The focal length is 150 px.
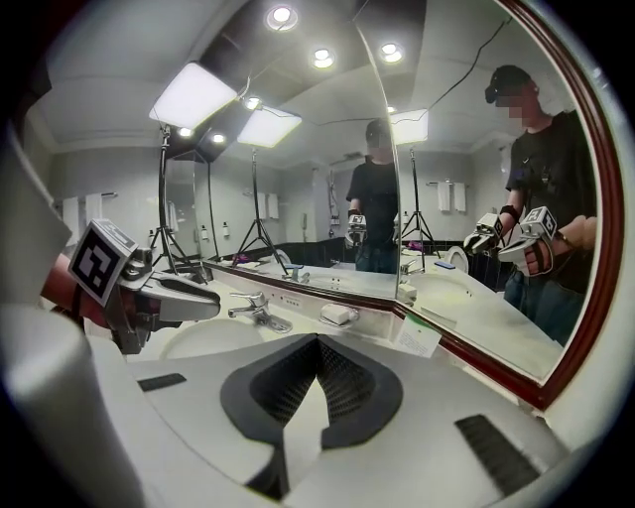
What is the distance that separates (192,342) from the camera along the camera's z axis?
398 millimetres

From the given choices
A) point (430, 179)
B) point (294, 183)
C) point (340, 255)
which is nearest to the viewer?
point (430, 179)

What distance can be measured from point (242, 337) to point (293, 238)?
78.87 inches

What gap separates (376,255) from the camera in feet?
3.271

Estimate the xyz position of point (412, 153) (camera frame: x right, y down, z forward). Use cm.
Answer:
(81.2, -92.7, 104.0)

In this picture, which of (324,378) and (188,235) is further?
(188,235)

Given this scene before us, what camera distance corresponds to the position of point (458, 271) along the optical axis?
2.706ft

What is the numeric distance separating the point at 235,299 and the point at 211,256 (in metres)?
1.090

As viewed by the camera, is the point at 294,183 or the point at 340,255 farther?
the point at 340,255

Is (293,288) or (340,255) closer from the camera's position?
(293,288)

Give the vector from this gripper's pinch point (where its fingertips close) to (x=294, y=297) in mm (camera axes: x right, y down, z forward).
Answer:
(-93, 97, 442)

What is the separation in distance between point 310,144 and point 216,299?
7.254 ft

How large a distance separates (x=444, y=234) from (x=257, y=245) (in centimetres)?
254.0

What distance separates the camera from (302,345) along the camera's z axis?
8.9 cm

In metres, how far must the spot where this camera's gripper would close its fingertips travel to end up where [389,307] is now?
0.325

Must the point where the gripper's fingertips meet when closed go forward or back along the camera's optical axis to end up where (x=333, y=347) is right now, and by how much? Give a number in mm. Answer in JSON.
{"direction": "back", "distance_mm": 19}

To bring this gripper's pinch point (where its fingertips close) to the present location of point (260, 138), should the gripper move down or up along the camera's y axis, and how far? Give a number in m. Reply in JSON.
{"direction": "up", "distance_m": 0.885}

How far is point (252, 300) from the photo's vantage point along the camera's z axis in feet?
1.621

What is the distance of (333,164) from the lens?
2.172 m

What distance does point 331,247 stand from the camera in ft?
8.606

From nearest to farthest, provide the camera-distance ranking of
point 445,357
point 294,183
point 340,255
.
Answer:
point 445,357 → point 294,183 → point 340,255

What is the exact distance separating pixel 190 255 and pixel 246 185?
3.574 feet

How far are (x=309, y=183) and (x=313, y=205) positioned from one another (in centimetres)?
35.3

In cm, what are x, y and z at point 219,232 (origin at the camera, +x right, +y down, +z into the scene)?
(-114.0, -28.1, 148.4)

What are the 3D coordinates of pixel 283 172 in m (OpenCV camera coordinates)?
(-0.596, -1.360, 2.144)

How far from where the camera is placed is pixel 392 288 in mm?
740

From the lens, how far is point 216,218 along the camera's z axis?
1.443m
